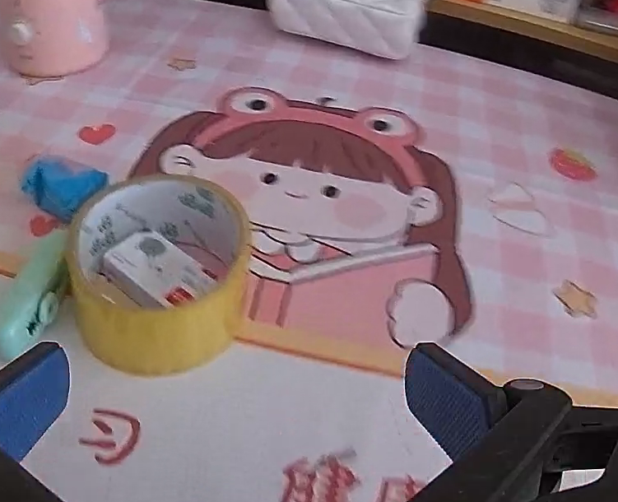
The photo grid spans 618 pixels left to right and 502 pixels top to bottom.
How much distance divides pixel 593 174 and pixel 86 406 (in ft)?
1.21

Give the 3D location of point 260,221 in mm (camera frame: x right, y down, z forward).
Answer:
(-26, -16, 335)

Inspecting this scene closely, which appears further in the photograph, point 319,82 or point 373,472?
point 319,82

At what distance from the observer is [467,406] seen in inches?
4.22

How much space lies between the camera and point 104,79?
1.391 feet

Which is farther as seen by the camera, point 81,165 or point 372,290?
point 81,165

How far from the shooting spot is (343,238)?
33.5cm

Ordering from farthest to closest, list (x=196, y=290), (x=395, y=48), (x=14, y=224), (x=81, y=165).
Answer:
(x=395, y=48)
(x=81, y=165)
(x=14, y=224)
(x=196, y=290)

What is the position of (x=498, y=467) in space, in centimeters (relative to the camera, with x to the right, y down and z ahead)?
(2.4, 2.7, 7.2)

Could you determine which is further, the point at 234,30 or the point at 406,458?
the point at 234,30

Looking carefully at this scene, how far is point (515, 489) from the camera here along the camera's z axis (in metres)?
0.07

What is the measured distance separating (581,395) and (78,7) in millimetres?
403

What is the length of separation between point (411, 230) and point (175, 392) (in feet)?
0.54

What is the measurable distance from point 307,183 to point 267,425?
6.41 inches

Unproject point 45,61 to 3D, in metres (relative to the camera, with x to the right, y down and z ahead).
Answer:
(-0.193, -0.139, 0.408)

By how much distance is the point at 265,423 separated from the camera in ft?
0.82

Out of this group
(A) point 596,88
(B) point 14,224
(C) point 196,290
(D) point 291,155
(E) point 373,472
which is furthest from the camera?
(A) point 596,88

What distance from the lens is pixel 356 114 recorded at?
0.43 metres

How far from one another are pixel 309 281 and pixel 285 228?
0.04m

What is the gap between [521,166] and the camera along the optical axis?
0.41 meters

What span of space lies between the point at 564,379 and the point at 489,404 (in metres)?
0.21

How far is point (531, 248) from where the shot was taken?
1.138 feet

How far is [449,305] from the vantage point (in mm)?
308
